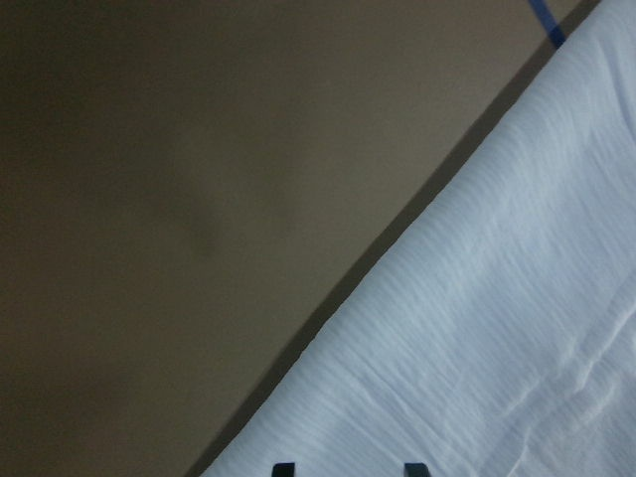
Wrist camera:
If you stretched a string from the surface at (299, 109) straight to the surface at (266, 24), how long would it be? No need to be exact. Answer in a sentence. The distance is about 4 centimeters.
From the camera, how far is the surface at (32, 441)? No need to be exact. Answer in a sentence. The depth is 22 centimeters.
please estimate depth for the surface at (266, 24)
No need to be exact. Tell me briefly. 23 centimeters.
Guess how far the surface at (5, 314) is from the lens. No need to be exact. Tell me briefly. Roughly 21 centimeters from the viewpoint.
